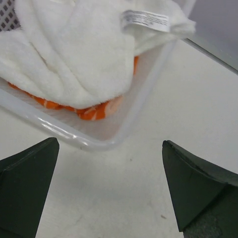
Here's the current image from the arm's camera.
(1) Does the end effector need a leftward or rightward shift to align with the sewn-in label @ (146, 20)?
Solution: right
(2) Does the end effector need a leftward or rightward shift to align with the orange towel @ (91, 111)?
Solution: left
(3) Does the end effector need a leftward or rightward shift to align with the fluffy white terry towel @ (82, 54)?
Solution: left
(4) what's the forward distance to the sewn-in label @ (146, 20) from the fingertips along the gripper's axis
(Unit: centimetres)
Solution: about 19.6 cm
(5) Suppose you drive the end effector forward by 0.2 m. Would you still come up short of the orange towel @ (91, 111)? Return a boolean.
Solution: false
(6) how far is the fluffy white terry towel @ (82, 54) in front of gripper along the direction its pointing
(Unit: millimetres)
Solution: about 165 mm
